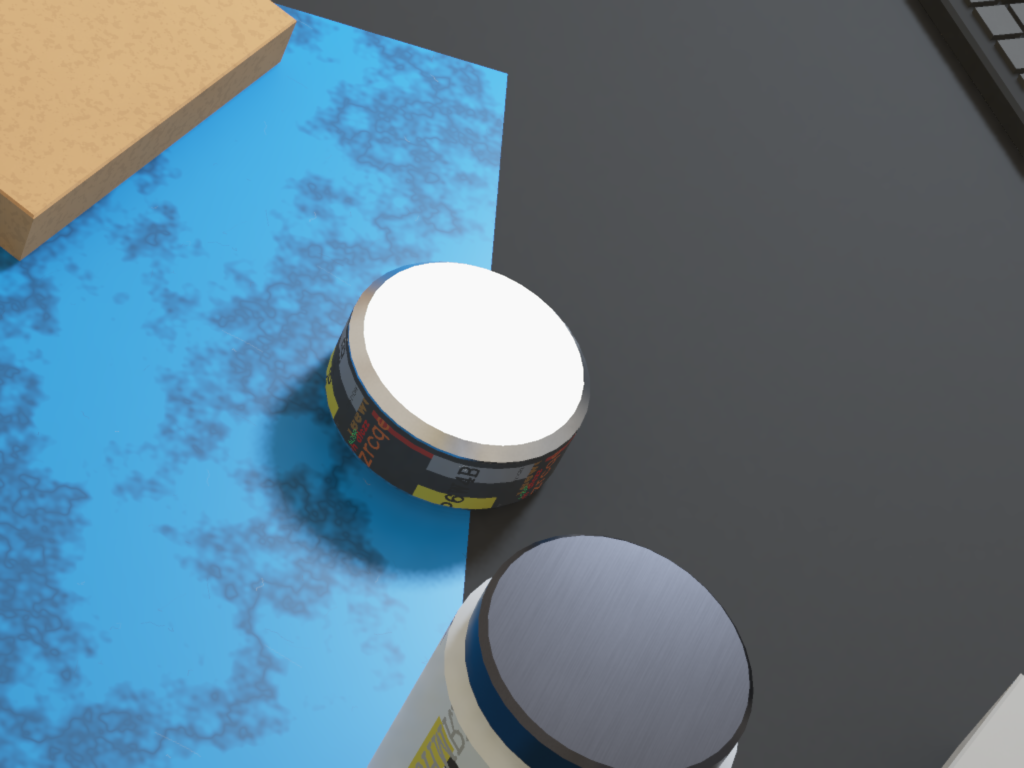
the point at (134, 65) depth estimate - 100.3 cm
lens-to-point at (976, 725) distance - 95.5 cm
estimated depth of the point at (431, 684) - 77.8 cm
true distance the can near (456, 385) to the point at (431, 684) - 18.6 cm
the can near (456, 385) distance from lens - 94.5 cm
excess range of the point at (791, 41) relative to the point at (663, 643) - 40.1 cm
camera-to-point at (561, 410) distance - 95.4 cm
